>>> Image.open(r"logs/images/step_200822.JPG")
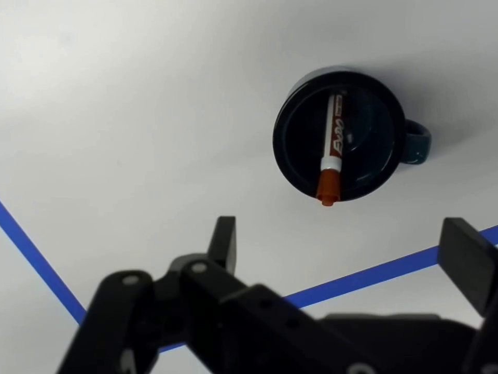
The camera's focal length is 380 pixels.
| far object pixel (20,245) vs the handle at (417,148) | pixel (20,245) |
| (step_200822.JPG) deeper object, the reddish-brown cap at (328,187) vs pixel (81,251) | pixel (81,251) |
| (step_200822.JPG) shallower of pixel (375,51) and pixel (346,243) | pixel (375,51) |
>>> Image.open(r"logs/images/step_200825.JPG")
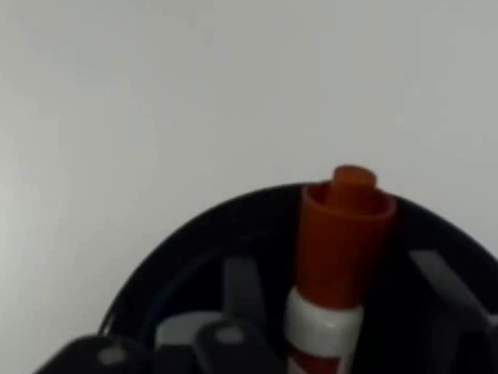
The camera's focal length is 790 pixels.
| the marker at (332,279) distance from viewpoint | 15.8 centimeters |
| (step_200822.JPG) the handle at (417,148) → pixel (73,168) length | 35.8 centimeters |
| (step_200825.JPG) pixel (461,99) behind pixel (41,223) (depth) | 5.1 centimeters |
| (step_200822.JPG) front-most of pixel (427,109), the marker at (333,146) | the marker at (333,146) |
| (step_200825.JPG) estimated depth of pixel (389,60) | 30.2 centimeters |
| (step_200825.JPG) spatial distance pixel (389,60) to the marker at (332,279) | 16.2 centimeters |
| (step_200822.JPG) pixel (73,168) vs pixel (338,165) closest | pixel (338,165) |
